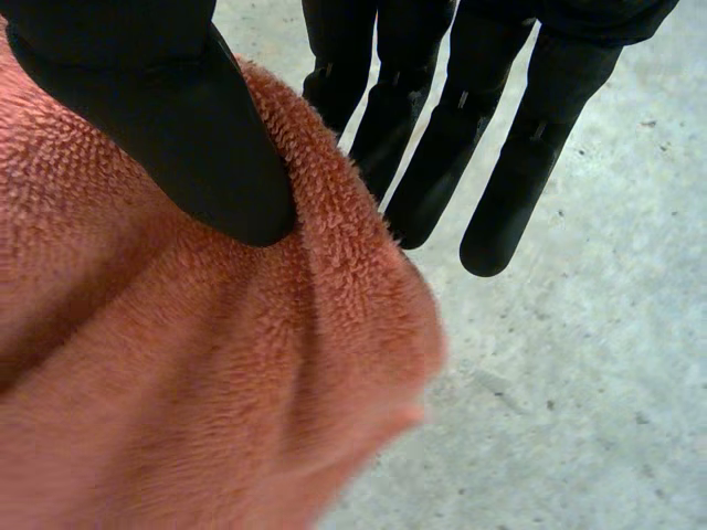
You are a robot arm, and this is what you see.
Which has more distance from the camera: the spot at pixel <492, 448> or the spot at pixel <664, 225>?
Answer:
The spot at pixel <664, 225>.
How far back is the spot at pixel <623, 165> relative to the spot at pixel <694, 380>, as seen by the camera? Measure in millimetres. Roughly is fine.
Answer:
Around 122 millimetres.
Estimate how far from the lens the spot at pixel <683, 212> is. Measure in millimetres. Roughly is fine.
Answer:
Around 629 millimetres.
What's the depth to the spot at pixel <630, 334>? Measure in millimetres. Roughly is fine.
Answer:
Around 563 millimetres.
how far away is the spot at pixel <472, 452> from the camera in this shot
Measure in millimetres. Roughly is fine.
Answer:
Around 509 millimetres.
